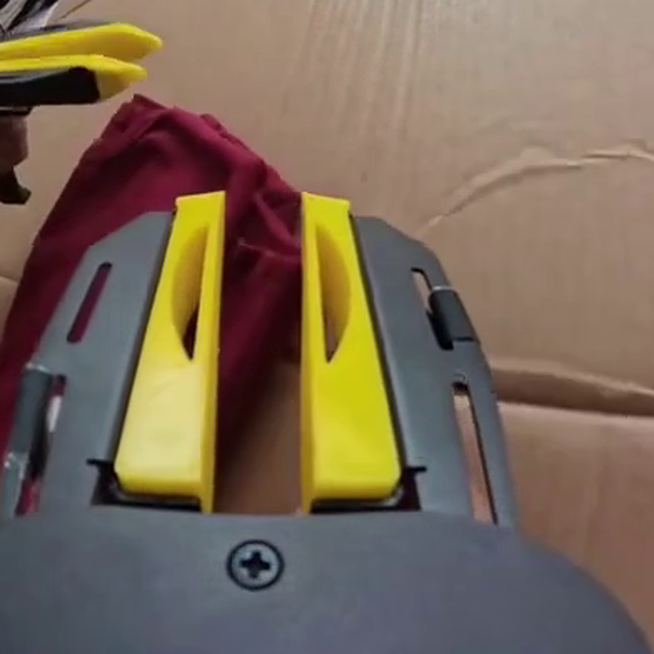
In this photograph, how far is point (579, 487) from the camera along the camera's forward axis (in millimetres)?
218

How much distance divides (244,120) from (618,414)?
0.377 m

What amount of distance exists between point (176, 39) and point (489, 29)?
0.443 metres

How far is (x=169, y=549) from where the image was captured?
0.173 feet

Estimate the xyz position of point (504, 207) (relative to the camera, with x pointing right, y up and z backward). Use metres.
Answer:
(0.110, 0.067, -0.268)

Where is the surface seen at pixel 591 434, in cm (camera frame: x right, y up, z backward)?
(13.4, -6.0, -22.2)

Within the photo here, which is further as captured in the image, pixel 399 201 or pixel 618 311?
pixel 399 201

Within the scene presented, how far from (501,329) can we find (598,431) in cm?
7.6

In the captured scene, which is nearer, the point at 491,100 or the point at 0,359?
the point at 491,100

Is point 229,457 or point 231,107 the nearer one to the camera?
point 229,457

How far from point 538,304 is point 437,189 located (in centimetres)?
10.0

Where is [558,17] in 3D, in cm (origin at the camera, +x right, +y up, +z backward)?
(18.1, 21.1, -27.0)

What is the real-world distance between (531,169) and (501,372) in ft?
0.405

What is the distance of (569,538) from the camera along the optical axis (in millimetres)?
215

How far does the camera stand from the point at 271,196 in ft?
1.060

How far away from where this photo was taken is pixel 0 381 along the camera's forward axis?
0.441m

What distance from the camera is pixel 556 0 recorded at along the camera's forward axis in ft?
0.891

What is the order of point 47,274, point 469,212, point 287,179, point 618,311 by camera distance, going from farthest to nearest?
point 47,274 > point 287,179 > point 469,212 > point 618,311

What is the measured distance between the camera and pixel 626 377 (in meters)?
0.219

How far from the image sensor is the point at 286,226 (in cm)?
31.4

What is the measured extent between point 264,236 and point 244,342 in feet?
0.243

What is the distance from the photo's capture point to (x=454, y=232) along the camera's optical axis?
281 millimetres

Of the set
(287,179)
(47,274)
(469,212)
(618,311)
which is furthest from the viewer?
(47,274)
